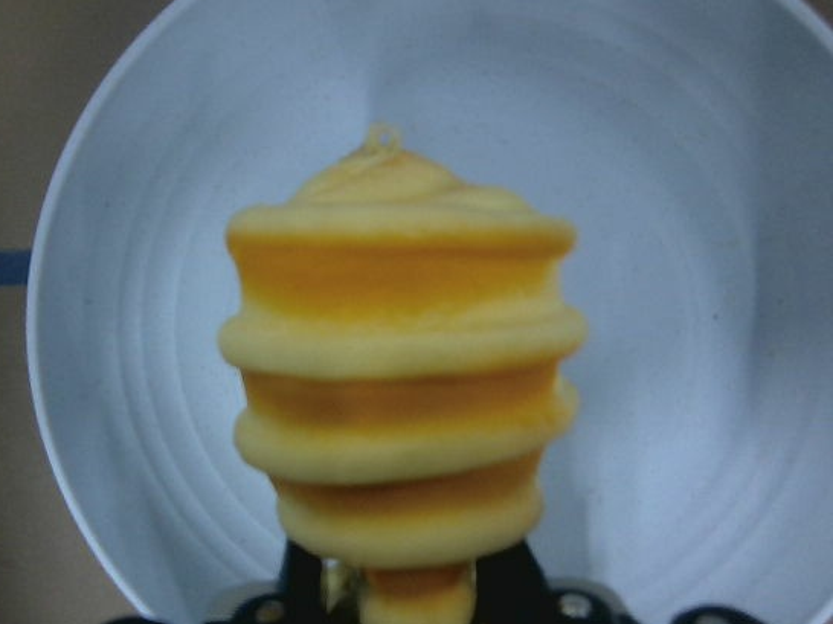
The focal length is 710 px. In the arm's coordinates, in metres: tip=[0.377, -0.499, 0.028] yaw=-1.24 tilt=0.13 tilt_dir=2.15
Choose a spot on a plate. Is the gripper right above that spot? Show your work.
Plate: at (711, 231)
Spot straight below the gripper: (407, 486)
Gap right in the picture ≈ 0.073 m
Gap up in the picture ≈ 0.069 m
Picture right, in the arm's axes = (cos(yaw), sin(yaw)) = (cos(-1.24), sin(-1.24)) = (0.325, -0.946)
Picture up, in the arm's axes = (-sin(yaw), cos(yaw)) = (0.946, 0.325)
Move = gap right × picture right + gap up × picture up = 0.073 × (0.325, -0.946) + 0.069 × (0.946, 0.325) = (0.089, -0.047) m
Target = tip + move = (0.377, -0.499) + (0.089, -0.047) = (0.466, -0.546) m
Distance to move = √(0.089² + (-0.047)²) = 0.101 m
Lined up (within 0.02 m)? 0.101 ≥ 0.02, so no
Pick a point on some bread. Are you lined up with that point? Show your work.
Bread: at (398, 385)
Spot straight below the gripper: (407, 486)
Gap right in the picture ≈ 0.003 m
Gap up in the picture ≈ 0.051 m
Picture right, in the arm's axes = (cos(yaw), sin(yaw)) = (cos(-1.24), sin(-1.24)) = (0.325, -0.946)
Picture up, in the arm's axes = (-sin(yaw), cos(yaw)) = (0.946, 0.325)
Move = gap right × picture right + gap up × picture up = 0.003 × (0.325, -0.946) + 0.051 × (0.946, 0.325) = (0.049, 0.014) m
Target = tip + move = (0.377, -0.499) + (0.049, 0.014) = (0.426, -0.485) m
Distance to move = √(0.049² + 0.014²) = 0.051 m
Lined up (within 0.02 m)? 0.051 ≥ 0.02, so no
